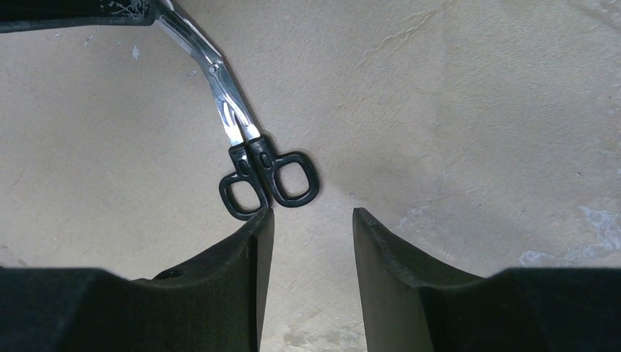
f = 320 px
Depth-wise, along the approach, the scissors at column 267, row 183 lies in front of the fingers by 4cm.
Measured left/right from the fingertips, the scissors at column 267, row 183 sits 3cm left.
